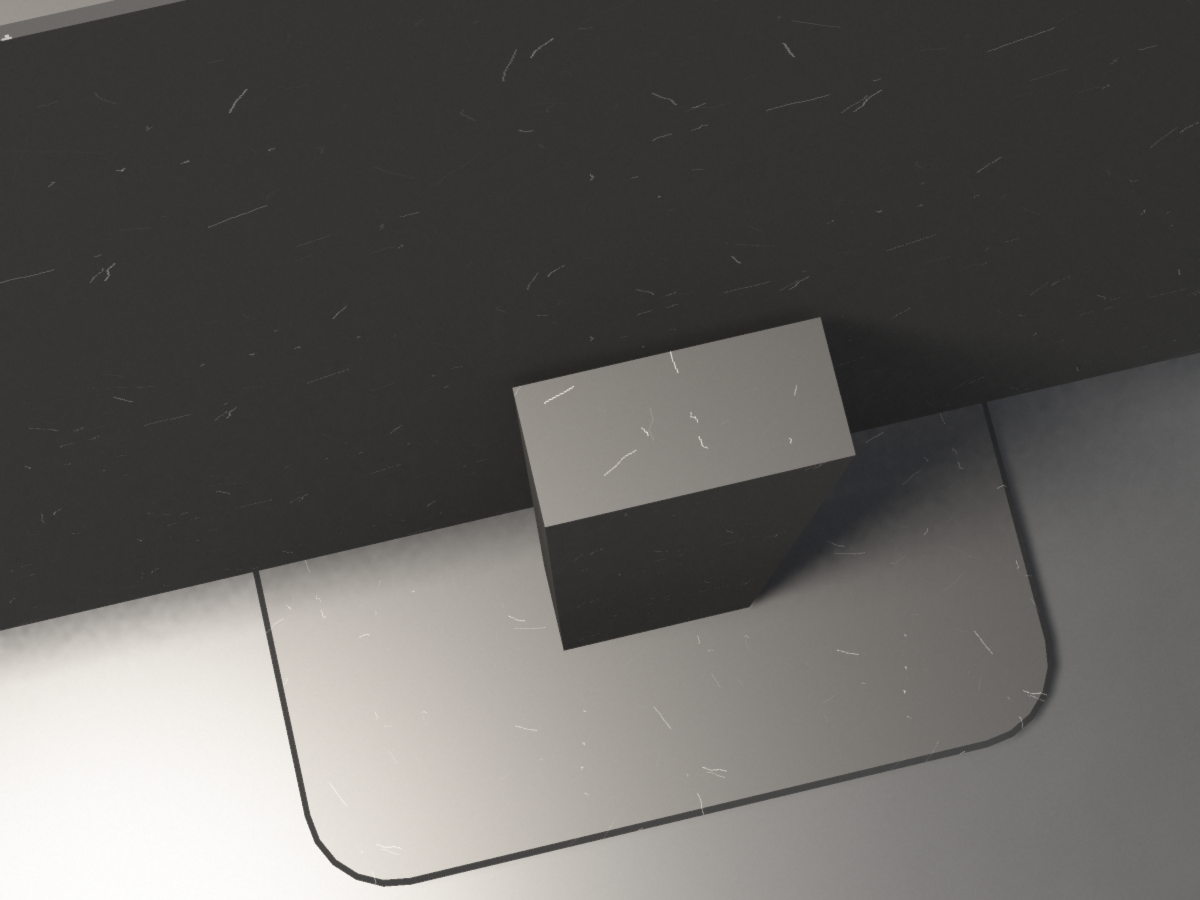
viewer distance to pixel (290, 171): 0.257 meters.
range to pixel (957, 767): 0.665 meters.
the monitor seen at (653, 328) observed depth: 0.384 meters.
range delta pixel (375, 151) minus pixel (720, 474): -0.139 meters.
